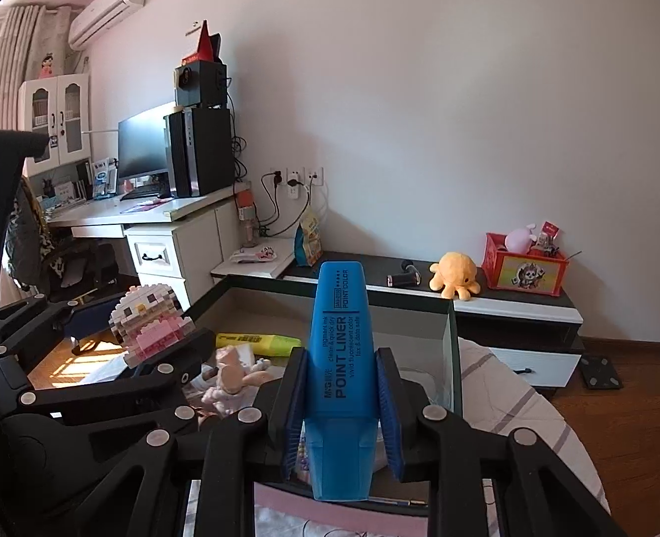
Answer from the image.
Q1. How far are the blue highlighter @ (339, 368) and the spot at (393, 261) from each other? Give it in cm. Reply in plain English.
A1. The spot at (393, 261) lies at a distance from the blue highlighter @ (339, 368) of about 123.1 cm.

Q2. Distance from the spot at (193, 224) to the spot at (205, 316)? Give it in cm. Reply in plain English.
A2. The distance of the spot at (205, 316) from the spot at (193, 224) is about 85.2 cm.

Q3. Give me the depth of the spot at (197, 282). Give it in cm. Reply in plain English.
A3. From the viewpoint of this photo, the spot at (197, 282) is 112.9 cm away.

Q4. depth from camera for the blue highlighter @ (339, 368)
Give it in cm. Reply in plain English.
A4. Along the camera's viewing axis, the blue highlighter @ (339, 368) is 10.4 cm out.

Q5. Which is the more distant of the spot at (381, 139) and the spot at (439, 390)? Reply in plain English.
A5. Of the spot at (381, 139) and the spot at (439, 390), the camera is farther from the spot at (381, 139).

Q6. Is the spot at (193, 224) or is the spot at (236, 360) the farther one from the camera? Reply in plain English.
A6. Between the spot at (193, 224) and the spot at (236, 360), the greater distance from the camera belongs to the spot at (193, 224).

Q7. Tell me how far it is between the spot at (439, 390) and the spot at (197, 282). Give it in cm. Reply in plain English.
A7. The 3D distance between the spot at (439, 390) and the spot at (197, 282) comes to 107.0 cm.

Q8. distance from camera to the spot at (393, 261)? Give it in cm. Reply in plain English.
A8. The spot at (393, 261) sits 130.3 cm from the camera.

